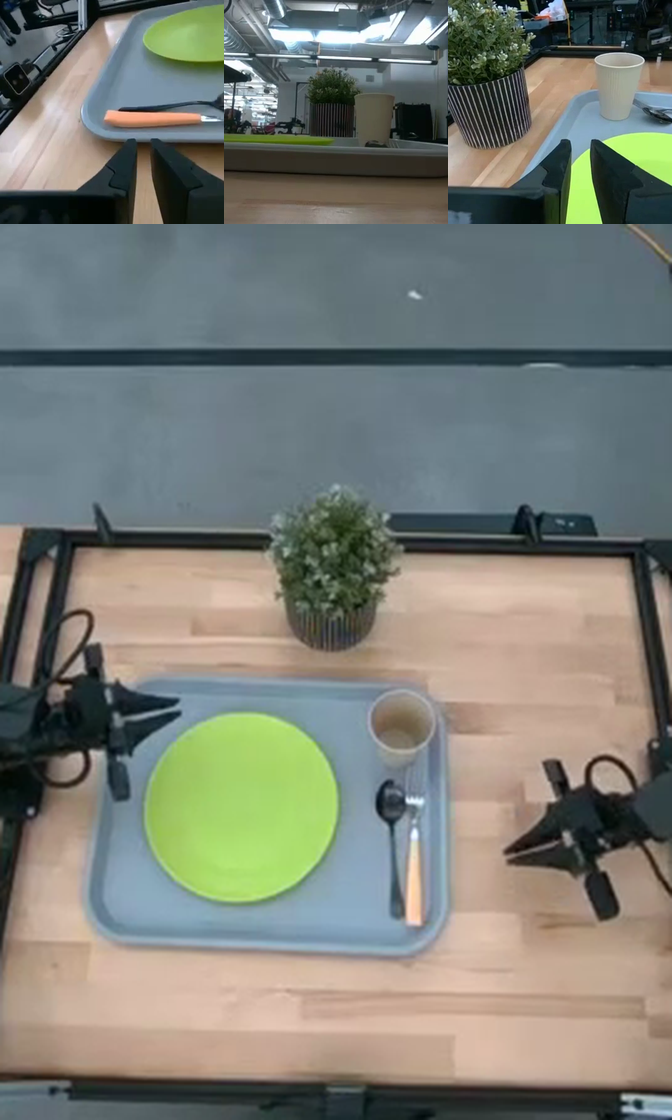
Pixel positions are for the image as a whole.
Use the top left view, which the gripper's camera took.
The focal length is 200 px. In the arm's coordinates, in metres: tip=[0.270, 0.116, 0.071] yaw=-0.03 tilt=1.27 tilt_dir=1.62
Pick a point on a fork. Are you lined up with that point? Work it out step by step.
Fork: pixel (177, 118)
Spot straight below the gripper: (164, 215)
Gap right in the picture ≈ 0.029 m
Gap up in the picture ≈ 0.093 m
Picture right, in the arm's axes = (cos(yaw), sin(yaw)) = (cos(-0.03), sin(-0.03)) = (1.000, -0.030)
Picture up, in the arm's axes = (-sin(yaw), cos(yaw)) = (0.030, 1.000)
Move = gap right × picture right + gap up × picture up = 0.029 × (1.000, -0.030) + 0.093 × (0.030, 1.000) = (0.032, 0.092) m
New position = tip + move = (0.270, 0.116) + (0.032, 0.092) = (0.302, 0.208) m
Length of the move = √(0.032² + 0.092²) = 0.097 m
Lined up (within 0.02 m)? 0.097 ≥ 0.02, so no
